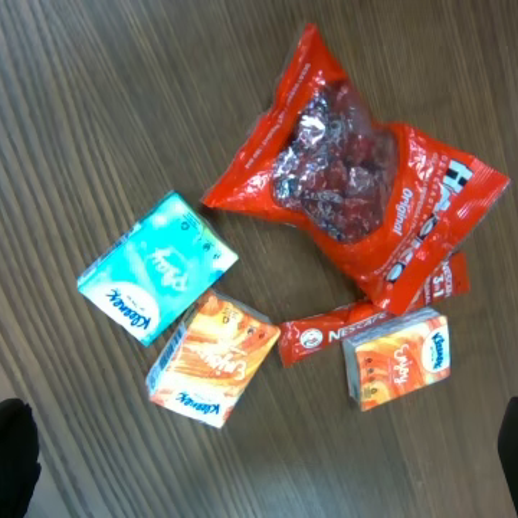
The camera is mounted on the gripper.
Does a leftward translation of the gripper move it toward the packet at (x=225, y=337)?
a) Yes b) No
a
Pick the packet as your reference: is the red candy bag at (x=348, y=177) to the left or to the right in the frame?
a) right b) left
a
For the red candy bag at (x=348, y=177) to reach the packet, which vertical direction in the image does it need to move?
a) up b) down
b
Does a forward translation of 7 cm carry the gripper's fingertips past the point level with the packet?
a) No b) Yes
a
